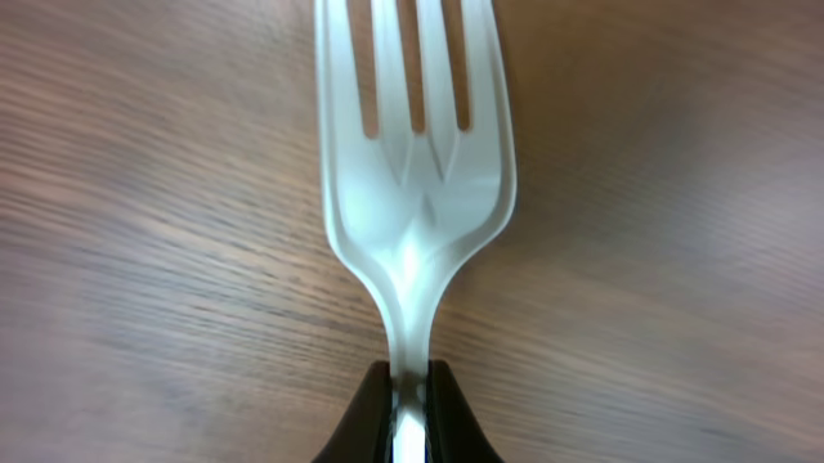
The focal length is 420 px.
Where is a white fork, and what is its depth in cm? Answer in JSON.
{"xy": [419, 188], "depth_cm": 10.8}
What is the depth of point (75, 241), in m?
0.114
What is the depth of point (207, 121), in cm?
10.2
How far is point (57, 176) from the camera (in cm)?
10.7
